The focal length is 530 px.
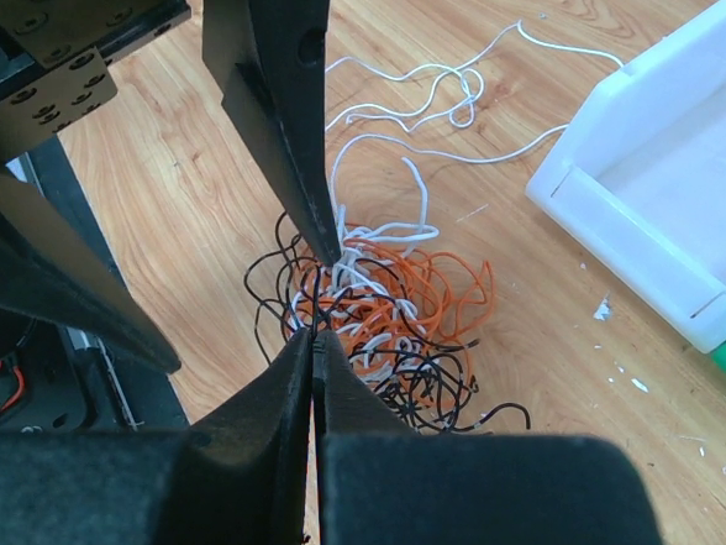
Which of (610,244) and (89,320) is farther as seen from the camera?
(610,244)

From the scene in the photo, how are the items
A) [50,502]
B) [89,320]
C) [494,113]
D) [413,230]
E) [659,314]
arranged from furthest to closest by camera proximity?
[494,113] > [413,230] > [659,314] > [89,320] > [50,502]

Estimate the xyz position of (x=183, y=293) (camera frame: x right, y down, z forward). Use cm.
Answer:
(-11.8, 1.4, 34.4)

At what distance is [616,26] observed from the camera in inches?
14.89

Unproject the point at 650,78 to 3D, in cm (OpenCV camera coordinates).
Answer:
(14.1, -9.5, 26.5)

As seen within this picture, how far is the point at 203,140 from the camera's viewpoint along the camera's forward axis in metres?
0.40

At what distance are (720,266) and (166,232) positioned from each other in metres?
0.34

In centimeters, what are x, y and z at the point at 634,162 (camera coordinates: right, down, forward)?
(16.2, -6.6, 32.5)

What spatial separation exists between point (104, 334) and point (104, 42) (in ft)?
0.23

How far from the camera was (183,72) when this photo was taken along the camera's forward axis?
0.44 meters

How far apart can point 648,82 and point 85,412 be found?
358 millimetres

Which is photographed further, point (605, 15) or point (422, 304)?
point (605, 15)

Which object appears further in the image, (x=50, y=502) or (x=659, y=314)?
(x=659, y=314)

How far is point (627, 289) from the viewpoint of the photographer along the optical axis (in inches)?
11.61

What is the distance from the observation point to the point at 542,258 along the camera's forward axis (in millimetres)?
311

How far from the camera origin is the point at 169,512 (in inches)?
1.31

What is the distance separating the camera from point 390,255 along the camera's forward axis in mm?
319

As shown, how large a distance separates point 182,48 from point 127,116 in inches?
3.12

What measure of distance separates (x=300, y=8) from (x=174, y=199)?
0.30 m

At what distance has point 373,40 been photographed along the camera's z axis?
416 mm

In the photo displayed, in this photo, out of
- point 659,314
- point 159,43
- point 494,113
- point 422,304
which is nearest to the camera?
point 659,314

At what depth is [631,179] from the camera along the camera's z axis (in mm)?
321

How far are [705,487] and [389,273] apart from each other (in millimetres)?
183
